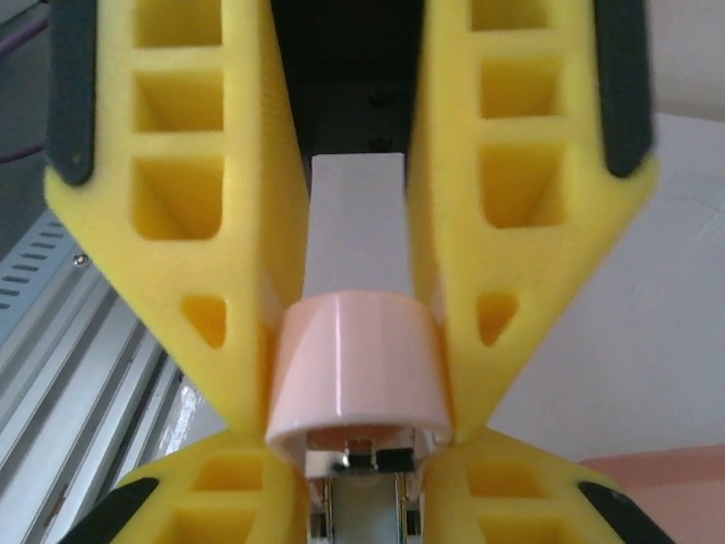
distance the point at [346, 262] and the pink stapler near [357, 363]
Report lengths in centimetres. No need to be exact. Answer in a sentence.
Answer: distance from the point at [346, 262] to the pink stapler near [357, 363] is roughly 29 centimetres
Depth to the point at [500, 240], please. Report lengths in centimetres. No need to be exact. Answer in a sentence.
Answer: The camera is separated from the point at [500, 240] by 5 centimetres.
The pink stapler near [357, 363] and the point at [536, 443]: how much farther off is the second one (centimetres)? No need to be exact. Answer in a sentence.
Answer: The distance from the camera to the point at [536, 443] minus the distance to the pink stapler near [357, 363] comes out to 21 centimetres.
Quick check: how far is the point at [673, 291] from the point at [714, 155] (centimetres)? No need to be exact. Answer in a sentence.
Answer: The estimated distance from the point at [714, 155] to the point at [673, 291] is 27 centimetres.
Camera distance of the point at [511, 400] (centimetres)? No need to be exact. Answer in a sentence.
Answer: In this image, the depth of the point at [511, 400] is roughly 28 centimetres.
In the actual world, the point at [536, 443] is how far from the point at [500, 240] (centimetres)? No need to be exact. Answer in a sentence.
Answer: As the crow flies, the point at [536, 443] to the point at [500, 240] is 25 centimetres.
